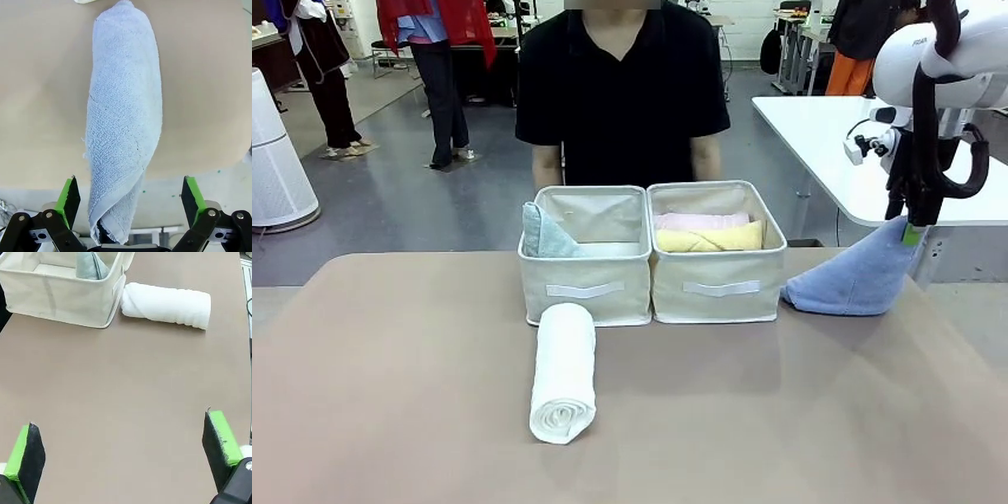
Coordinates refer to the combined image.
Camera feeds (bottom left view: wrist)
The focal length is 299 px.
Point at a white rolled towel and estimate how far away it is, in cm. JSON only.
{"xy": [166, 304], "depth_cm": 65.9}
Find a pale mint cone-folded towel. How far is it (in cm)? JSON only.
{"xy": [91, 263], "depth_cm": 59.9}
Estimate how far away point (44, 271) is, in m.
0.848
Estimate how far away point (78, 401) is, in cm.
58.6
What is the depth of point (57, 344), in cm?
67.7
